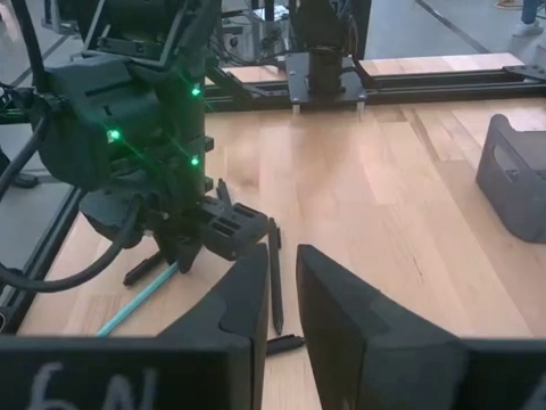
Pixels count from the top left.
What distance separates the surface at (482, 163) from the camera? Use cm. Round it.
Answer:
47 centimeters
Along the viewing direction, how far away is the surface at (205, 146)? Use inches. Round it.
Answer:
12 inches
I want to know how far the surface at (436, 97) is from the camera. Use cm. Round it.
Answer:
65 centimeters
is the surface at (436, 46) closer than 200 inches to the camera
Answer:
yes
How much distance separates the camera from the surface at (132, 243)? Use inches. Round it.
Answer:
11 inches
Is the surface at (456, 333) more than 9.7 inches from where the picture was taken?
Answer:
yes
